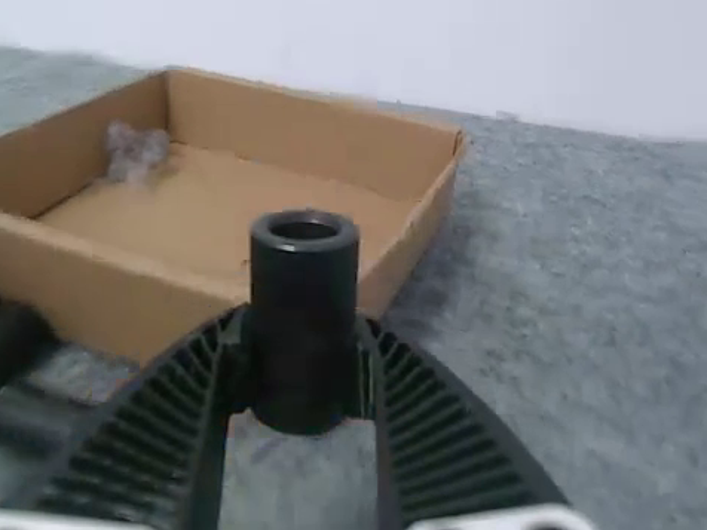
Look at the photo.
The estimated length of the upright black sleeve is 3.9 cm.
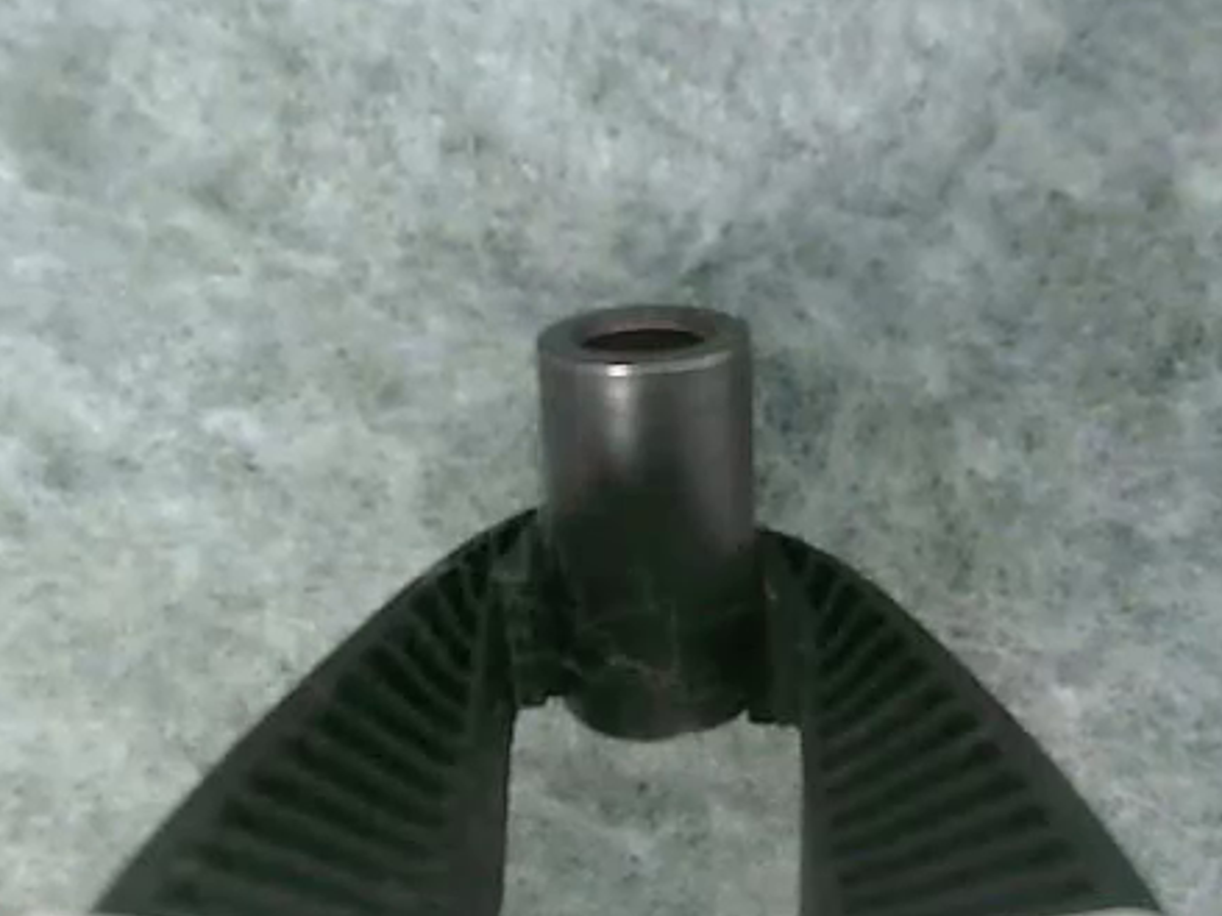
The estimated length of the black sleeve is 3.8 cm.
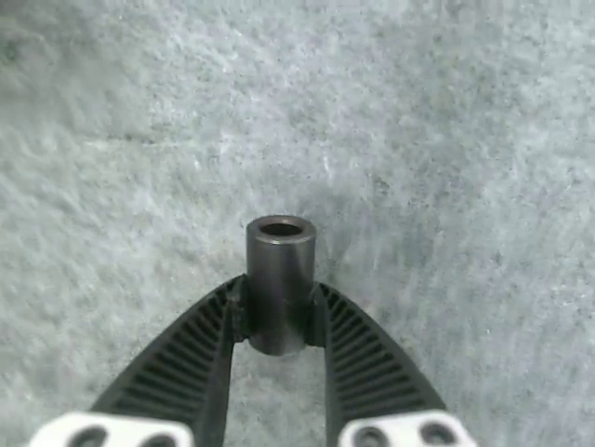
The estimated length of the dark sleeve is 4.1 cm.
